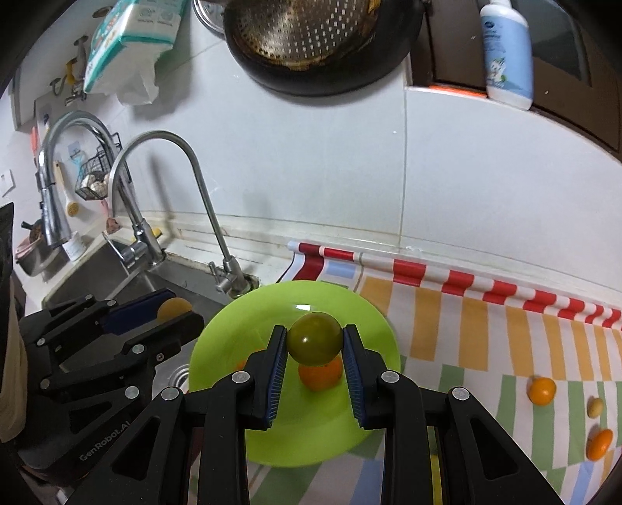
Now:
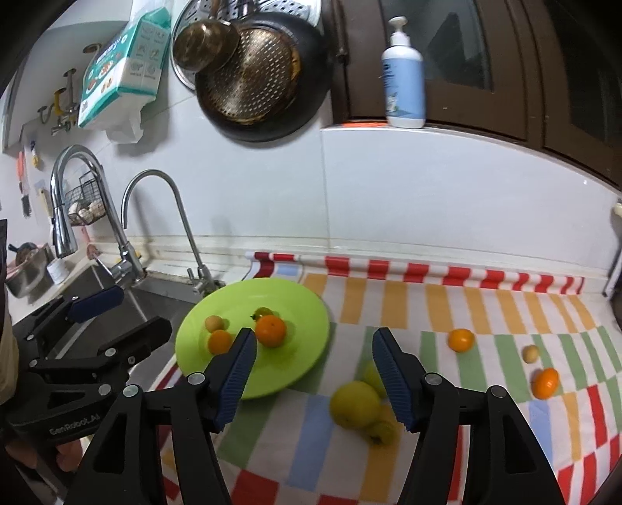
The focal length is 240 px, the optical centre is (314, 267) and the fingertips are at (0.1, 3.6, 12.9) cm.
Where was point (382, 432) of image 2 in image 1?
out of view
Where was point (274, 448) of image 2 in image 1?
out of view
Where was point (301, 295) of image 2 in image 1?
[361, 313]
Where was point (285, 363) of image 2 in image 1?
[336, 408]
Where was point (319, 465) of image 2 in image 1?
out of view
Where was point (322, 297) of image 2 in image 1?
[387, 315]
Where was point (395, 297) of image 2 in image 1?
[475, 322]
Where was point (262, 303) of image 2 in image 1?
[306, 313]
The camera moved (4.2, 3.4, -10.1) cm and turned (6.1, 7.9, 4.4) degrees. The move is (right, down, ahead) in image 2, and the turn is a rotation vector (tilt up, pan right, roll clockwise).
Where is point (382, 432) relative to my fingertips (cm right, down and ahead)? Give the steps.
Same point in image 1: out of view, so can't triangulate
Depth ≈ 17.4 cm
Right of the camera ≈ 6.2 cm
Down from the camera ≈ 15.0 cm
From the fingertips = (right, down, depth) - fingertips = (6.2, 15.0, 17.4) - (0.1, 3.6, 12.9) = (6.1, 11.4, 4.5) cm
Between the fingers? no
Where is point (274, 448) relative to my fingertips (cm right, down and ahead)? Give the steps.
Same point in image 1: out of view, so can't triangulate
Depth ≈ 18.6 cm
Right of the camera ≈ -4.0 cm
Down from the camera ≈ 18.0 cm
From the fingertips = (right, down, depth) - fingertips = (-4.0, 18.0, 18.6) - (0.1, 3.6, 12.9) = (-4.1, 14.4, 5.7) cm
Between the fingers? no
